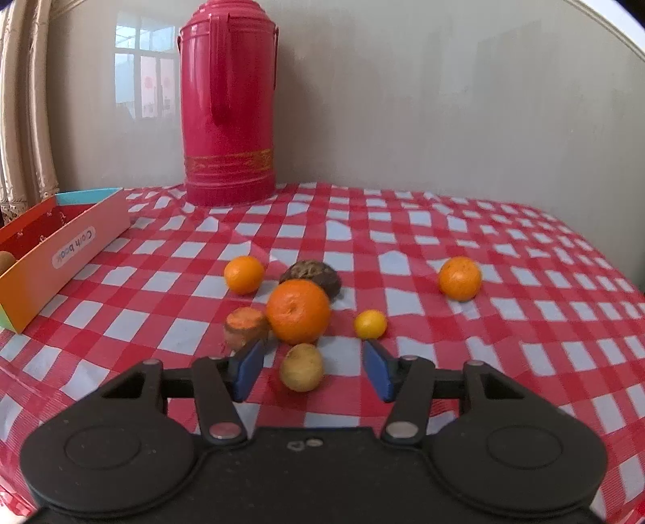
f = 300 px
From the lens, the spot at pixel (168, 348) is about 18.8 centimetres away.
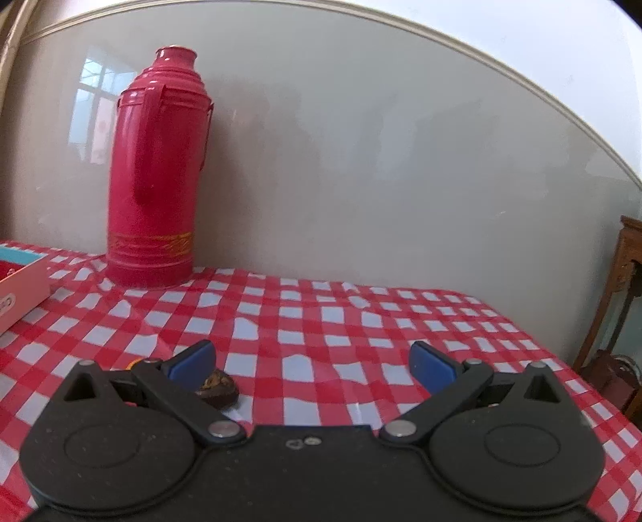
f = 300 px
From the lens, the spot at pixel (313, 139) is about 48.4 centimetres away.
